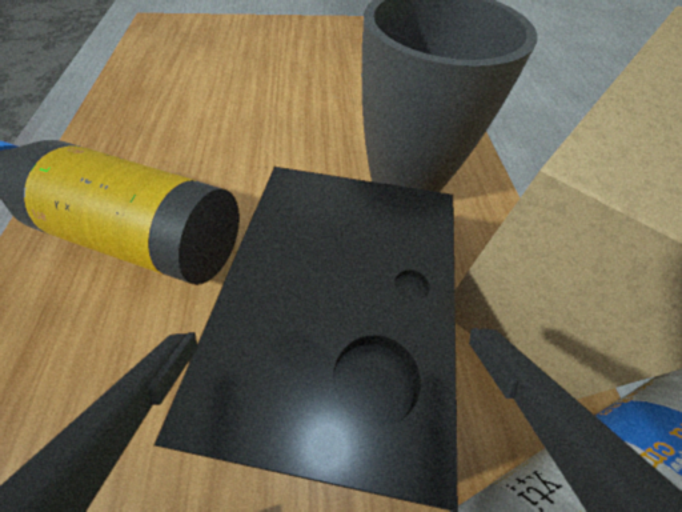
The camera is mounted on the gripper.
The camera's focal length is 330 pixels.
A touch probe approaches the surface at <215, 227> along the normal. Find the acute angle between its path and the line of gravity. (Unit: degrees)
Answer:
90 deg
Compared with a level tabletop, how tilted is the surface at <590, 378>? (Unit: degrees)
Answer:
90 deg
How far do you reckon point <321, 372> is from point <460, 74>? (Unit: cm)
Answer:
12 cm
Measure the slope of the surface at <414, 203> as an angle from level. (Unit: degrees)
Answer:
0 deg
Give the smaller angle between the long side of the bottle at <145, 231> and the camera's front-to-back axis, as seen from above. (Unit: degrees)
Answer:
74 deg
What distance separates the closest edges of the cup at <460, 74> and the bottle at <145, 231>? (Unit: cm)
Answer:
8 cm
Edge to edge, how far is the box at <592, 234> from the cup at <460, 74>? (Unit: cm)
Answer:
3 cm
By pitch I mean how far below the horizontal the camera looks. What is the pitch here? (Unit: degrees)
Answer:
57 deg
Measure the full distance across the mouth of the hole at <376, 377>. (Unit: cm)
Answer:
3 cm
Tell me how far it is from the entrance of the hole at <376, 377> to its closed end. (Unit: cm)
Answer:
1 cm
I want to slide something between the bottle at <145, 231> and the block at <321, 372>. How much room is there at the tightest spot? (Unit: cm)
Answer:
2 cm
